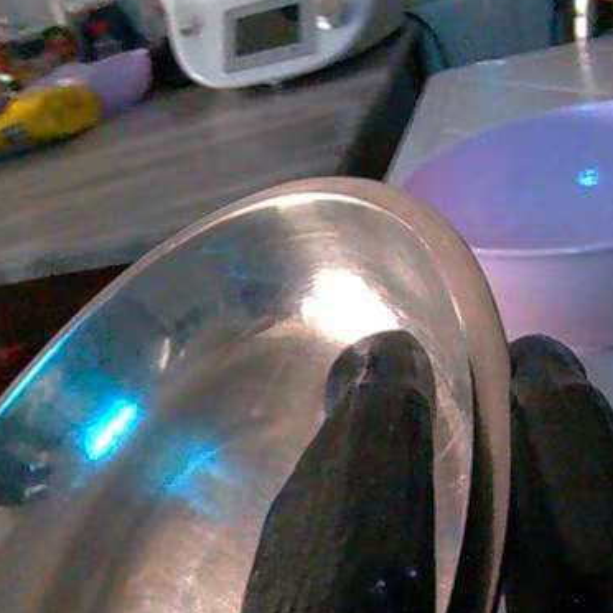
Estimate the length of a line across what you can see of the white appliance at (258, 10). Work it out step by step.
True size: about 28.8 cm
Edges: (168, 10), (402, 10)
Size in the image = 402 - 168 = 234 px
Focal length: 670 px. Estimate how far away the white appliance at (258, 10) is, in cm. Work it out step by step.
Depth = focal length * true size / size in the image = 670 * 28.8 / 234 = 82.5 cm
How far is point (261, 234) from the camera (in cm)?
16.1
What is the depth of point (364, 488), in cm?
6.5
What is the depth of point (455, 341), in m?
0.100
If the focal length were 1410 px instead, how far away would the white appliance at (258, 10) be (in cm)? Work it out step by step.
Depth = focal length * true size / size in the image = 1410 * 28.8 / 234 = 173.5 cm
